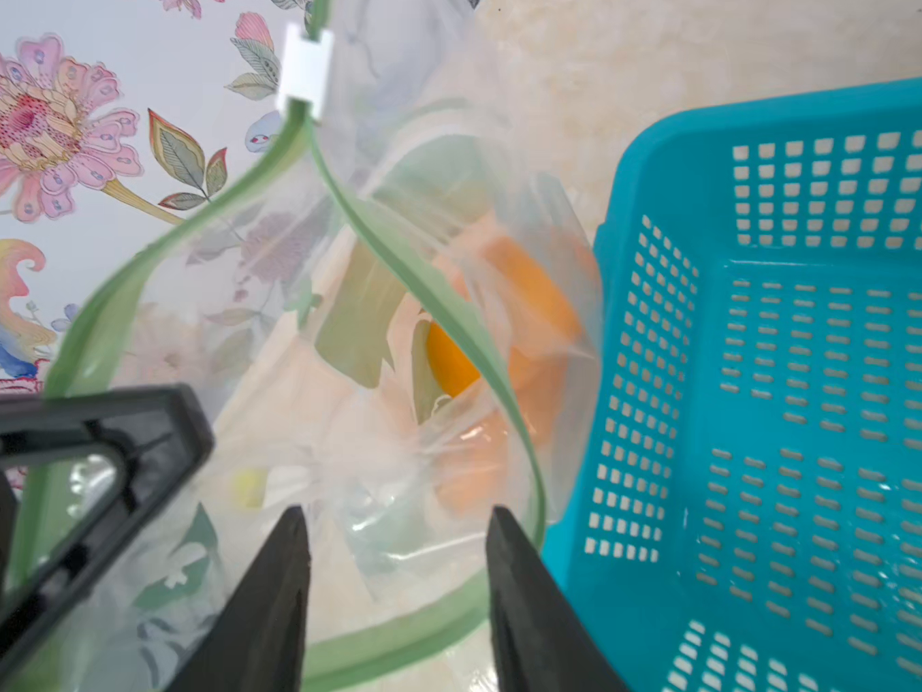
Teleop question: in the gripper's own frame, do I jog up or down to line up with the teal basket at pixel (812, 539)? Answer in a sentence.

In the tool frame, pointing straight at the teal basket at pixel (812, 539) requires the gripper to move down.

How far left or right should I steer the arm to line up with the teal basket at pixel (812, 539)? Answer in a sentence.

Taken left-right from the claw, the teal basket at pixel (812, 539) is located 20.3 centimeters right.

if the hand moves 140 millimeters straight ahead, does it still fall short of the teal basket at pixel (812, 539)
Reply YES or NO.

NO

